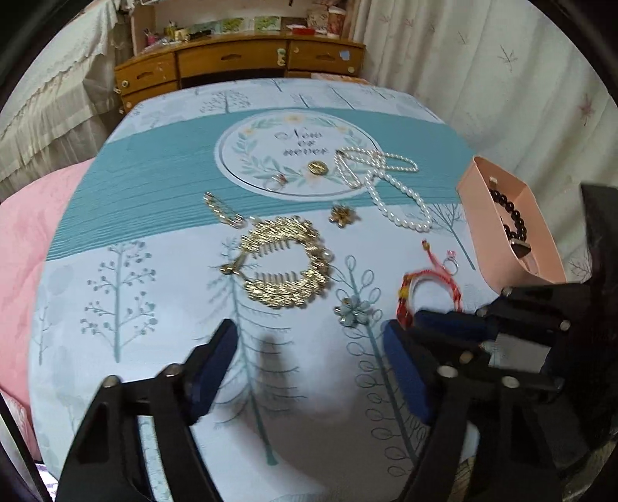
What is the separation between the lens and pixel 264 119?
0.286 m

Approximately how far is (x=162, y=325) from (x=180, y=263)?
0.050m

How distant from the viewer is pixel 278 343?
0.472 ft

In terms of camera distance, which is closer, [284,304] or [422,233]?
[284,304]

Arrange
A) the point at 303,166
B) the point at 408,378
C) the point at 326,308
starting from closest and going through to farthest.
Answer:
1. the point at 408,378
2. the point at 326,308
3. the point at 303,166

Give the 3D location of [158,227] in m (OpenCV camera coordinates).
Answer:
(-0.133, -0.031, 0.179)

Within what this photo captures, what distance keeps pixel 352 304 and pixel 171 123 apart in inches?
14.25

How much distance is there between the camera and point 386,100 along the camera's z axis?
0.396 meters

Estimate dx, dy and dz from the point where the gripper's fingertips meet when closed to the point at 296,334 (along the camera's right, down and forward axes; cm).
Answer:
(-0.7, 1.2, 1.7)

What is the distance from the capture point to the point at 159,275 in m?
0.157

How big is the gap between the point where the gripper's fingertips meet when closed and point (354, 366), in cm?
4.5

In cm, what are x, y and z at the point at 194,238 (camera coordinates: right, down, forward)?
(-9.2, -1.9, 17.7)

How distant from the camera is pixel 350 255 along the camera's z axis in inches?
7.21

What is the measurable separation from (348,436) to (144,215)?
24.6cm

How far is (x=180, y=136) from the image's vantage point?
0.256 metres

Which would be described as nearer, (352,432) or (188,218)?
(352,432)

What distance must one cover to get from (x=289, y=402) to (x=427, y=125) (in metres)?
0.480

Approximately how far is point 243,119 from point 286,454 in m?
0.372

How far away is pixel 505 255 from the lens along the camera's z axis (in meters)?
0.157

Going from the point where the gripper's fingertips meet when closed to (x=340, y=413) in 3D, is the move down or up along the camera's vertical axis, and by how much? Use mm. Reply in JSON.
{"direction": "down", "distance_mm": 58}

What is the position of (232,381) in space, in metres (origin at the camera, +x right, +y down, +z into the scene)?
(-0.047, 0.073, 0.128)

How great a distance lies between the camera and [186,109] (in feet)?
1.000

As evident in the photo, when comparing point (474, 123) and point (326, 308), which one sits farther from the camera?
point (474, 123)

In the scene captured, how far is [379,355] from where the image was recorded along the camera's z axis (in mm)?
145

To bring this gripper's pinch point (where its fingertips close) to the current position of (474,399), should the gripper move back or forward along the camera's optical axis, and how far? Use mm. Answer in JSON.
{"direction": "back", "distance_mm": 73}

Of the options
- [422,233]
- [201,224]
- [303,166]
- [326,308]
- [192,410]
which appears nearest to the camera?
[192,410]

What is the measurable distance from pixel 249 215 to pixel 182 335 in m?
0.110
